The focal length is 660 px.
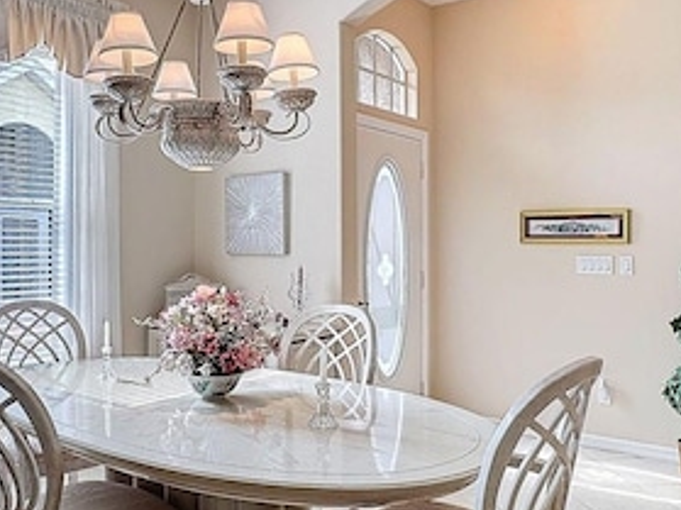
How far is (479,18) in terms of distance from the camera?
16.1ft

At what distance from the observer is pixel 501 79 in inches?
189

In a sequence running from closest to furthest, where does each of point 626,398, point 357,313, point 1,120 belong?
point 357,313 < point 1,120 < point 626,398

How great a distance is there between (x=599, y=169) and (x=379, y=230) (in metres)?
1.45

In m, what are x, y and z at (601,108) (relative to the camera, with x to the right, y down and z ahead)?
(1.63, -0.94, 4.43)

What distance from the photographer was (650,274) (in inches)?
169

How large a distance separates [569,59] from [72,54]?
3.16 meters

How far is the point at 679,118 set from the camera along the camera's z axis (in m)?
4.18

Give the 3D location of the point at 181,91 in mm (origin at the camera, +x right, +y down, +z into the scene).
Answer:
(-590, -600, 2371)

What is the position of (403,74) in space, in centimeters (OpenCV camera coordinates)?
(43, -132, 492)

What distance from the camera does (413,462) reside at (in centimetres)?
166

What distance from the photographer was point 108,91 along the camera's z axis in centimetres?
217

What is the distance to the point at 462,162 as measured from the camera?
16.3 feet

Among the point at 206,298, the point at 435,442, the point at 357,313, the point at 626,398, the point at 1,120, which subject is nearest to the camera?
the point at 435,442

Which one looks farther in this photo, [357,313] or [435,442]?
[357,313]

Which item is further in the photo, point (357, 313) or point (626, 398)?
point (626, 398)

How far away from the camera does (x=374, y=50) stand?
4.70 m

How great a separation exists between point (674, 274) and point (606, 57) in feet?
4.67

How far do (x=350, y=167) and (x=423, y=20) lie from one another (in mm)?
1668

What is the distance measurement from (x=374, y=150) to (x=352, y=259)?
3.00ft

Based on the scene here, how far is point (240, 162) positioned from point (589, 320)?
2488mm

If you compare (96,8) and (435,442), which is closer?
(435,442)

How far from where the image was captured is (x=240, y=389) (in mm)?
2496
